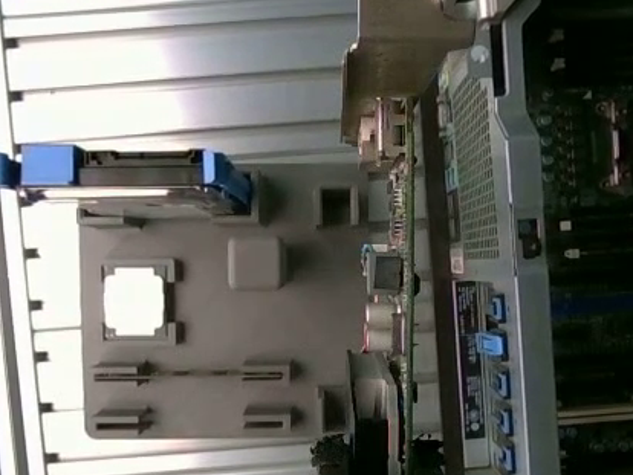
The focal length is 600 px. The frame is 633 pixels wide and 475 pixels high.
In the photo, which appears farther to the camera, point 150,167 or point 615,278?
point 615,278

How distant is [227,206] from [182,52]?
0.512 ft

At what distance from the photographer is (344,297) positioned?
17.92 inches

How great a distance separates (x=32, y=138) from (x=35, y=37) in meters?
0.077

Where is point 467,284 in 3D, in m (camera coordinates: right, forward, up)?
(0.112, 0.441, -0.035)

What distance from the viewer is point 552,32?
0.431 m

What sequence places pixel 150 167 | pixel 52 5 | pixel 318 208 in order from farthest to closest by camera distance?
pixel 52 5, pixel 318 208, pixel 150 167

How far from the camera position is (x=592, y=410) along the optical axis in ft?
1.381

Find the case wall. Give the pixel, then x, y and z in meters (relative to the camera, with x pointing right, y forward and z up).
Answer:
(497, 220), at (0.096, 0.317, 0.009)

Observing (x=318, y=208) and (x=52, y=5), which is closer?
(x=318, y=208)

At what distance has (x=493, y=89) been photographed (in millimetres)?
311

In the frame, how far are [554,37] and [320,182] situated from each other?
196 mm

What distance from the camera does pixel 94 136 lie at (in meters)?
0.474

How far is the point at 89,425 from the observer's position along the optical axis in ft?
1.425

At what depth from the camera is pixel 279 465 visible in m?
0.458

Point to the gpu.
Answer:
[376, 403]

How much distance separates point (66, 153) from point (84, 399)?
0.226m

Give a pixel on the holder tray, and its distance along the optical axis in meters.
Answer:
(223, 341), 0.457 meters

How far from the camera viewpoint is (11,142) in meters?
0.474

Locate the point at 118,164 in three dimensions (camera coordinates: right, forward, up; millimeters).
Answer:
(-100, 314, 37)
